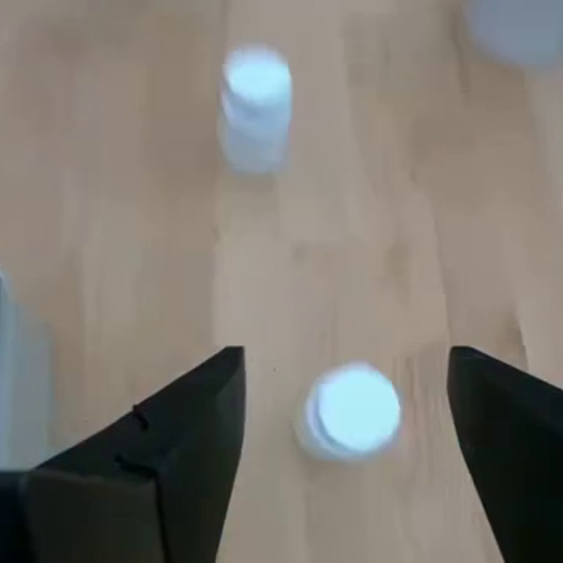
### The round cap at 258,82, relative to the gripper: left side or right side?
left

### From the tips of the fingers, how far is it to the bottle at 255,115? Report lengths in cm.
20.5

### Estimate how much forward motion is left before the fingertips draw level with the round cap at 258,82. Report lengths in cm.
19.8

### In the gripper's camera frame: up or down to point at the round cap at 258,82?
up

